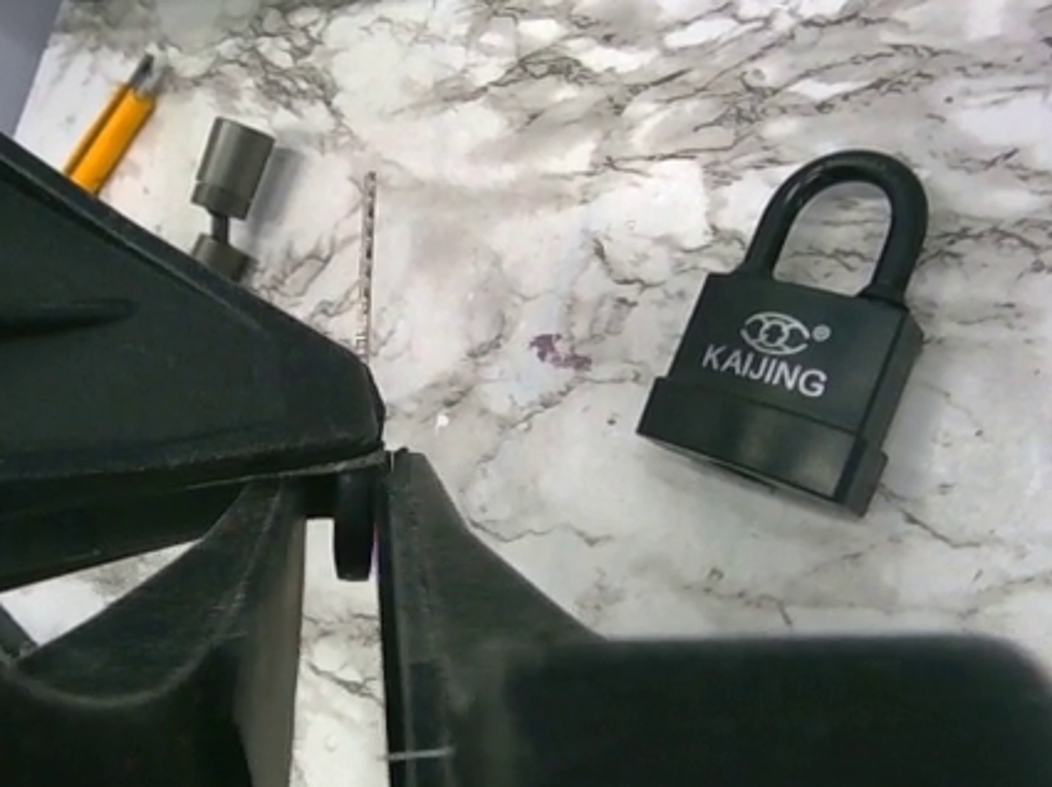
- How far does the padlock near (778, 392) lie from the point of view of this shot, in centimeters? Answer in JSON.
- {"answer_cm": 22.9}
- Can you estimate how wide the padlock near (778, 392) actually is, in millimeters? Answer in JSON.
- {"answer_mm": 52}
